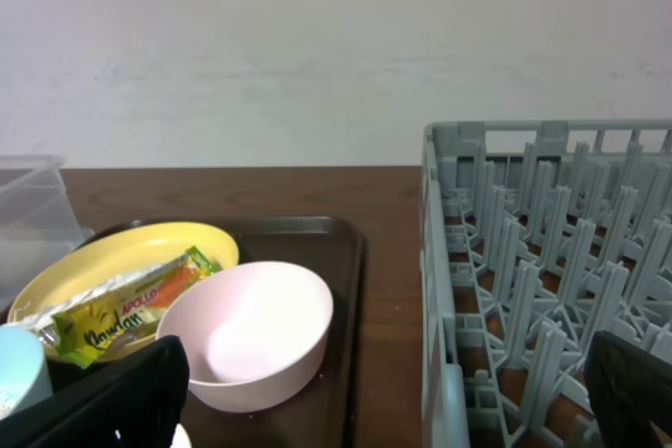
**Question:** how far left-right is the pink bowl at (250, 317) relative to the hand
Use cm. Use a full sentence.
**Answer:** Centering the tool tip on the pink bowl at (250, 317) calls for a sideways translation of 10.2 cm to the left.

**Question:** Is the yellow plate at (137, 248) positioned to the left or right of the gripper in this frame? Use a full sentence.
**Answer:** Relative to the end effector, the yellow plate at (137, 248) falls on the left.

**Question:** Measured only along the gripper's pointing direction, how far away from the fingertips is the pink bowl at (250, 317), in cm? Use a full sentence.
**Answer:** Projected onto the approach axis, the distance from the fingertips to the pink bowl at (250, 317) comes to 18.6 cm.

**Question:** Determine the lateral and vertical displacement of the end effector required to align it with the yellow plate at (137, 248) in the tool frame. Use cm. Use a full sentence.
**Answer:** To center the yellow plate at (137, 248) on the tool axis, the gripper moves 25.5 cm to the left and 12.9 cm down.

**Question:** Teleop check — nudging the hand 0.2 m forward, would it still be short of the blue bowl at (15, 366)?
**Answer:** nope

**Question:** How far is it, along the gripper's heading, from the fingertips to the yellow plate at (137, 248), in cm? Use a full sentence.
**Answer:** Along where the gripper points, the separation between its tips and the yellow plate at (137, 248) is 29.8 cm.

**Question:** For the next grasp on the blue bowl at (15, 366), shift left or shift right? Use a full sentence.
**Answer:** Relative to the gripper, the blue bowl at (15, 366) is on the left.

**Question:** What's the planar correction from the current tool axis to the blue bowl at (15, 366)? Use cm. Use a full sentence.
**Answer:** The in-plane displacement from the gripper axis to the blue bowl at (15, 366) amounts to 24.1 cm to the left and 12.6 cm down.

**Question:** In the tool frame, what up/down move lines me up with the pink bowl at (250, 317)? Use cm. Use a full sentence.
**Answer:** In the gripper's own frame, the vertical correction needed to align with the pink bowl at (250, 317) is 13.0 cm down.

